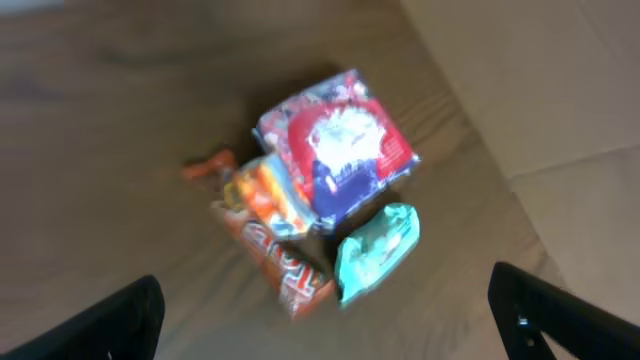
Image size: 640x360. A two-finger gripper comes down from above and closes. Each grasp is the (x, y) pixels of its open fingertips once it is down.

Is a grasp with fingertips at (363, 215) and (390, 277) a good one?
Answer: Yes

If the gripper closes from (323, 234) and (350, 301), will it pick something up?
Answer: No

